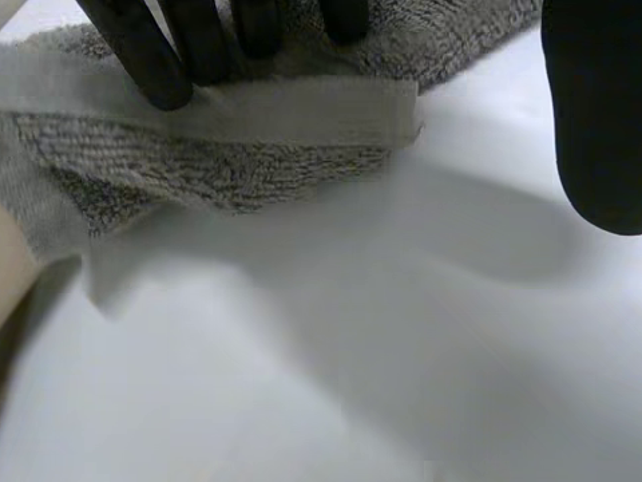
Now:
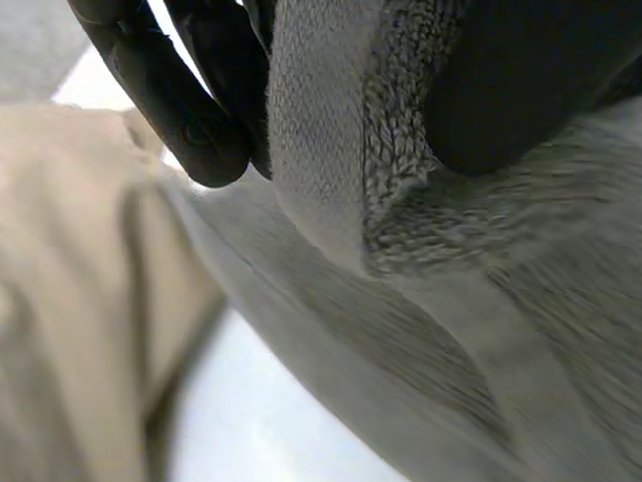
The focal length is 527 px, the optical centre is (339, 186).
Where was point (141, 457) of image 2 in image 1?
out of view
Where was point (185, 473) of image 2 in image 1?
[8, 435]
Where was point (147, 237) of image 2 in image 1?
out of view
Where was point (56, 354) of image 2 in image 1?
out of view
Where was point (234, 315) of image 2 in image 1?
[73, 289]
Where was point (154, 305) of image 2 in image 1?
out of view
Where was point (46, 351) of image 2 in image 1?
out of view
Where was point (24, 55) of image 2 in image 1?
out of view
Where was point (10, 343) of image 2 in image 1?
out of view
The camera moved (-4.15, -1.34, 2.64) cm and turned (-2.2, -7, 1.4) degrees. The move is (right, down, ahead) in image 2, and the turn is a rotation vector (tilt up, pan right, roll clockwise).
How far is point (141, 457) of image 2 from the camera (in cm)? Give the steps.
Same point in image 1: out of view, so can't triangulate
Depth ≈ 17.1 cm
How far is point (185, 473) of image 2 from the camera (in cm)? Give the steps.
Same point in image 1: (8, 435)
Lens distortion: small
Without the rotation = (8, 435) rotated by (2.2, 7, -1.4) degrees = (102, 402)
Disparity in x = 102 - 185 = -83 px
Pixels from centre = 102 - 339 = -237 px
Depth = (focal length × move right - pixels from centre × move ahead) / disparity = (527 × (-4.15) - (-237) × 2.64) / (-83) = (-2187.05 - (-625.68)) / (-83) = -1561.37 / (-83) = 18.8 cm
